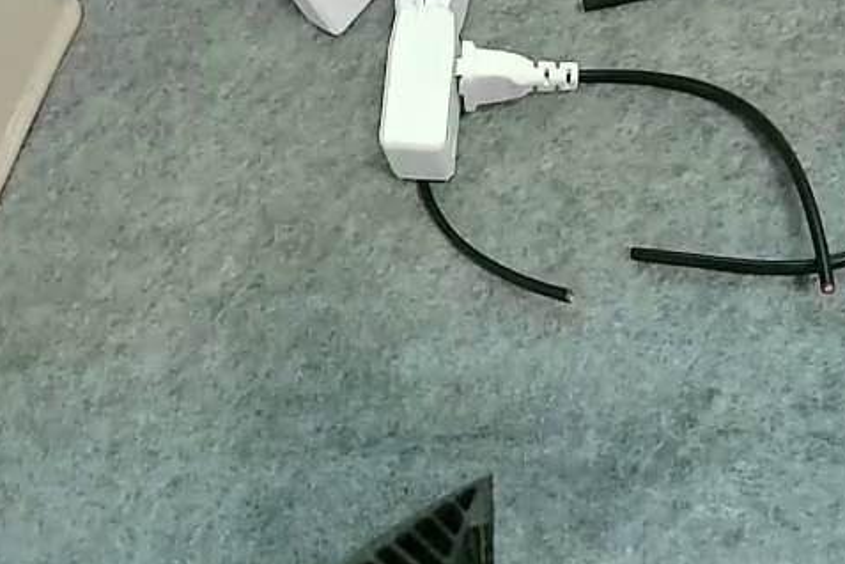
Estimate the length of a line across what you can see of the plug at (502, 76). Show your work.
Real size: about 3.9 cm
Opposite edges: (459, 76), (578, 76)
Size in pixels = 578 - 459 = 119 px
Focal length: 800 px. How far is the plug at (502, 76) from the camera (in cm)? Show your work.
Distance from the camera = focal length * real size / size in pixels = 800 * 3.9 / 119 = 26.2 cm
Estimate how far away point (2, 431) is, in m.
0.298
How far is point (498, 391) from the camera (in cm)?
23.8
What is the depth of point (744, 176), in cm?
23.7
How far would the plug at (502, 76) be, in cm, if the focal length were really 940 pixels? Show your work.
Distance from the camera = focal length * real size / size in pixels = 940 * 3.9 / 119 = 30.8 cm
